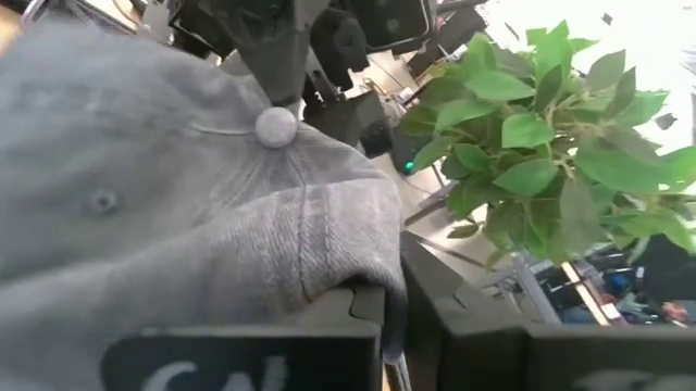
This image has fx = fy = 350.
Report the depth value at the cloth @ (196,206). 5.5 in.
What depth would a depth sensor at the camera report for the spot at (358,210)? 3.7 in.
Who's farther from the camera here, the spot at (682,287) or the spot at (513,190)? The spot at (682,287).
